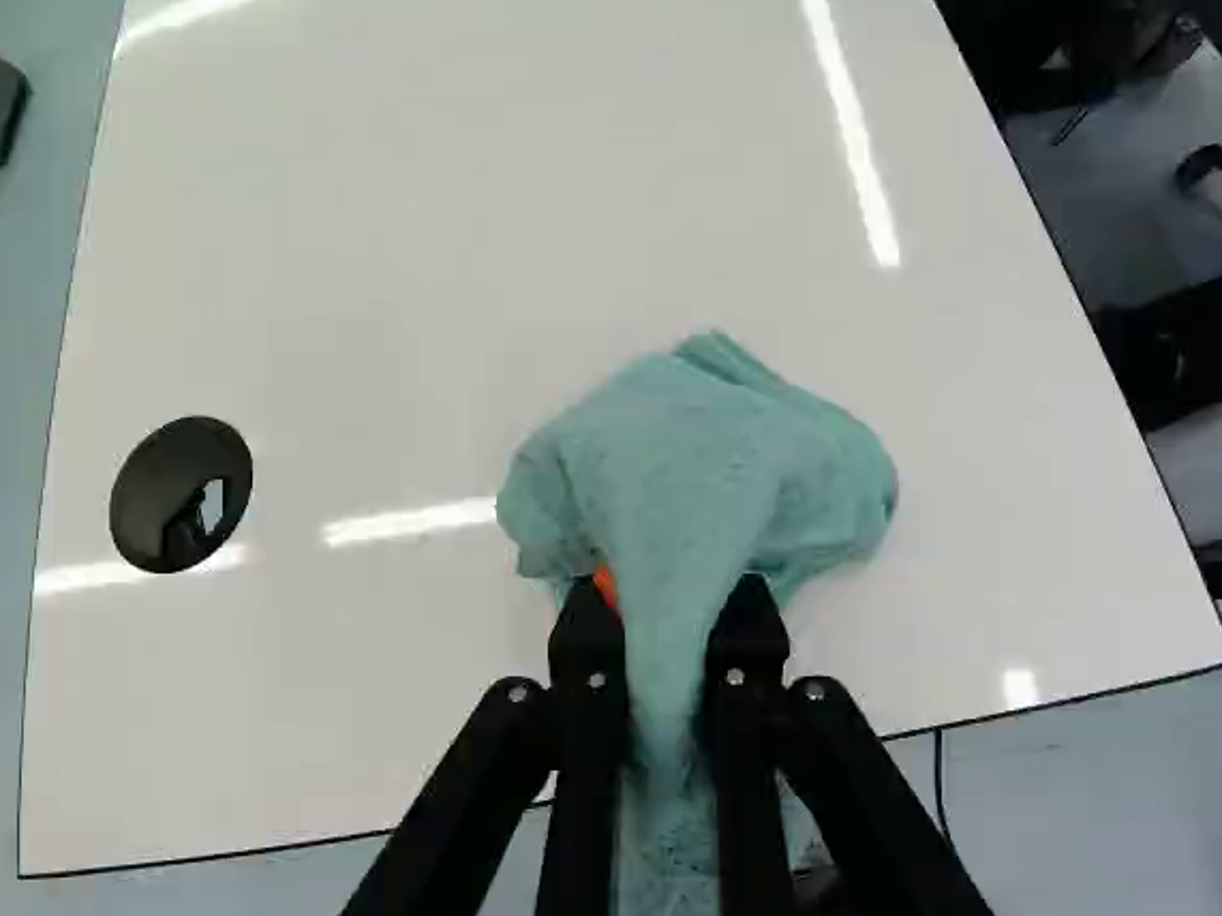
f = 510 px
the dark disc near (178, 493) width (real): 9 centimeters
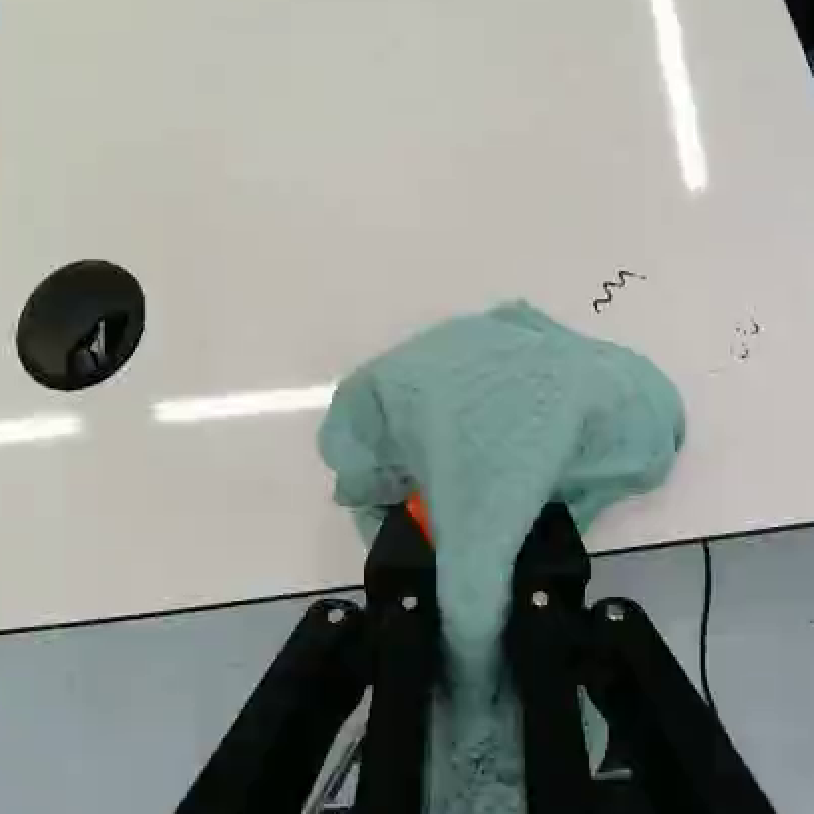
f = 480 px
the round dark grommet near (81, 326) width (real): 8 centimeters
